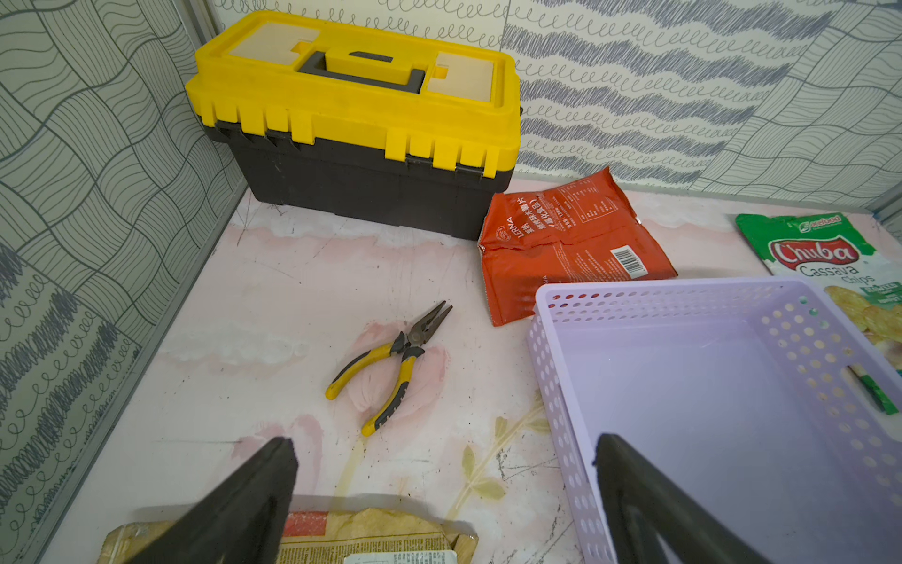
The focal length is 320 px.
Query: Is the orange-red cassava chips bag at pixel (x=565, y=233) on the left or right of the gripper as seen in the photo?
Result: right
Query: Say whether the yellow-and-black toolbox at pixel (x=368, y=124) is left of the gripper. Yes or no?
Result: yes
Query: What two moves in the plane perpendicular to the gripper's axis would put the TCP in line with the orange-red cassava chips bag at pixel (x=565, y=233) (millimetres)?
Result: 177 millimetres to the right / 72 millimetres down
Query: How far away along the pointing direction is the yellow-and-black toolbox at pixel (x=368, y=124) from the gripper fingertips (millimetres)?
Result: ~292 millimetres
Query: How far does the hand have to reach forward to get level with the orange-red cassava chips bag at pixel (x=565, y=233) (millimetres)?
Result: ~378 millimetres
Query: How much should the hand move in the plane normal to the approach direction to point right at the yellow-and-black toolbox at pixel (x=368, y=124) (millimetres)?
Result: 79 millimetres to the left / 70 millimetres up
